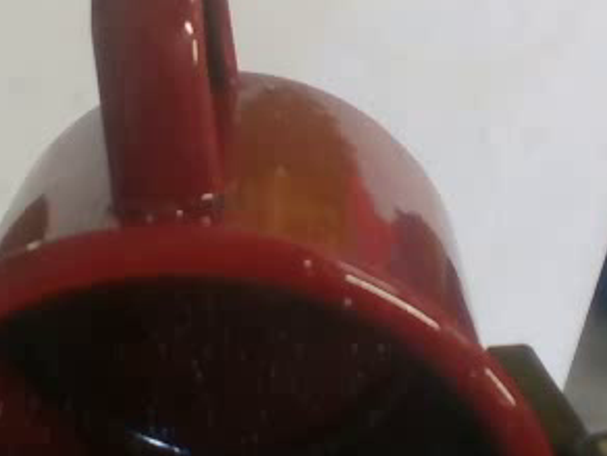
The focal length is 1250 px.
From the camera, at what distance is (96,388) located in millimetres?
199

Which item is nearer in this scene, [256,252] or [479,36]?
[256,252]

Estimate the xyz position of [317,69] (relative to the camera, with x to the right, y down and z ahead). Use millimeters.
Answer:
(5, -57, 449)

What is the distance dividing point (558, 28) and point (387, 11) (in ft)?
0.221

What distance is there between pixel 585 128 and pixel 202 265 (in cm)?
37.1

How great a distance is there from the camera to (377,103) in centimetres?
45.3

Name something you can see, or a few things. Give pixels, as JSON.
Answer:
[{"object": "red mug", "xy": [215, 396]}]

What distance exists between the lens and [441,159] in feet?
1.489

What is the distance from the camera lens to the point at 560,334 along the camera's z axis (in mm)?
452

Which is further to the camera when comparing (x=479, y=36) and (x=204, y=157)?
(x=479, y=36)

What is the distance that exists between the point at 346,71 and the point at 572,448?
1.051 feet

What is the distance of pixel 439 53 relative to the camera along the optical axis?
18.24 inches

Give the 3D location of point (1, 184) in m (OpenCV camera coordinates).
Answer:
(-0.100, -0.014, 0.412)

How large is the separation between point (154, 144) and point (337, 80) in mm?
326

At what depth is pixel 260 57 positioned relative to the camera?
44.4cm

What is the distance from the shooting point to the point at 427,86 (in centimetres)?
45.9

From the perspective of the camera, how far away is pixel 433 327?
12.9cm
